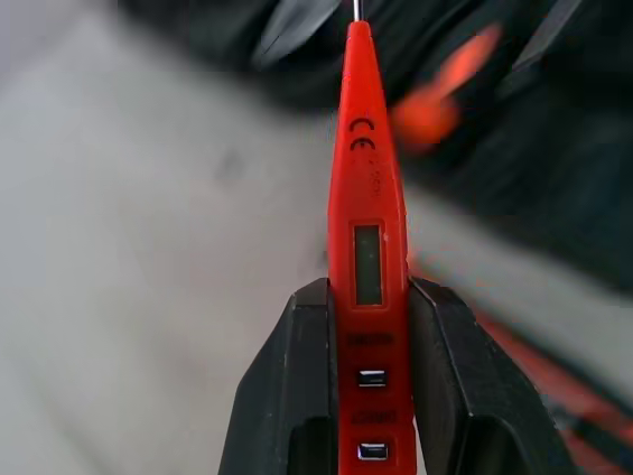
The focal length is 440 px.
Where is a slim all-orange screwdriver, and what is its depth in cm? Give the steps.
Location: (363, 242)
Edges: (329, 246), (406, 243)
Apparent size = sqrt((406 - 329)^2 + (246 - 243)^2) = 77 px
Real size ≈ 1.5 cm
Distance from the camera = focal length * real size / apparent size = 440 * 1.5 / 77 = 8.6 cm
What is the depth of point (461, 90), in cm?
15.1
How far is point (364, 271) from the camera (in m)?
0.09
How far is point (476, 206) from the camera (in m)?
0.14
